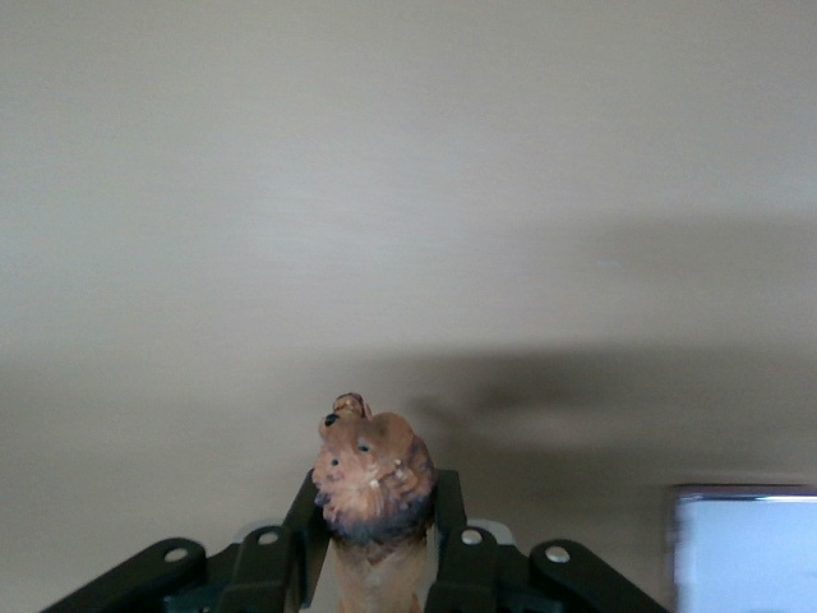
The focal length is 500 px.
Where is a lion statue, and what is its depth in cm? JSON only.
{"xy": [374, 468], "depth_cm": 12.4}
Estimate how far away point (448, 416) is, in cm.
25.7
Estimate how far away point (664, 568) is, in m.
0.255
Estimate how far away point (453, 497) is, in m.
0.141
